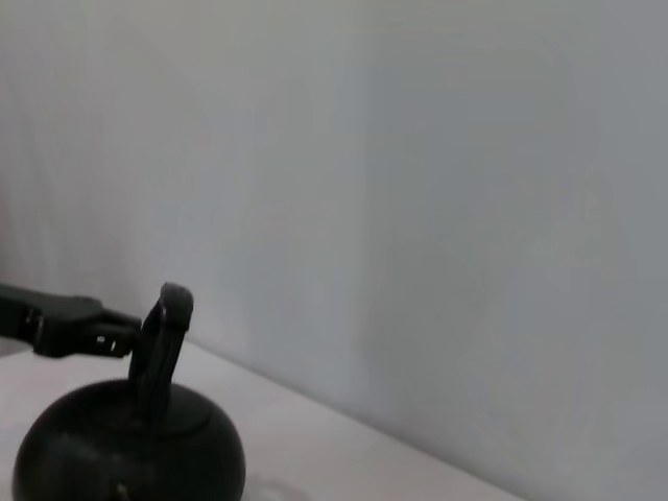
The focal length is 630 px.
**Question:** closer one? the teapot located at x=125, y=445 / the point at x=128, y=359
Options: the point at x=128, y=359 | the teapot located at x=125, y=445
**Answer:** the teapot located at x=125, y=445

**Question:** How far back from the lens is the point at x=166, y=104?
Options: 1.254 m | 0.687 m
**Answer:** 0.687 m

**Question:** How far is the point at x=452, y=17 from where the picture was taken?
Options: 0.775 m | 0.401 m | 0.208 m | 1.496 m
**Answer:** 0.401 m

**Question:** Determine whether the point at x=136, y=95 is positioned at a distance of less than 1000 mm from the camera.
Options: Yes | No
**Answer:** Yes

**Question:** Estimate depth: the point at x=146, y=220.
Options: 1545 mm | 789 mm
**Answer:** 789 mm

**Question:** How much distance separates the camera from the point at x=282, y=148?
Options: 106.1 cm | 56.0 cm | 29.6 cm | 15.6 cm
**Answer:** 56.0 cm

